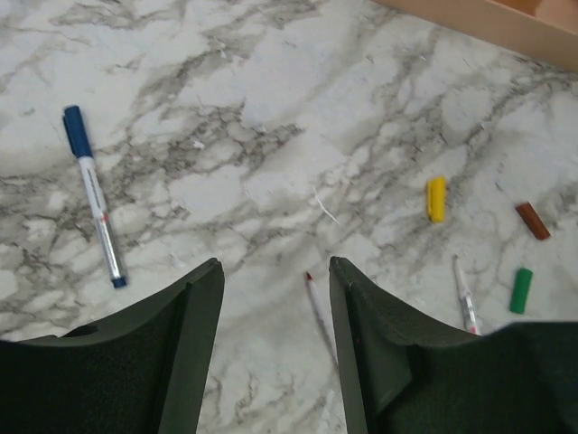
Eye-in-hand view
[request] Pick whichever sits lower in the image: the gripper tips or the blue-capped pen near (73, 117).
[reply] the gripper tips
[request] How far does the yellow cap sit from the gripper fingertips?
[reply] 22.5 cm
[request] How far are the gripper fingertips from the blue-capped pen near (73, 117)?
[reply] 21.8 cm
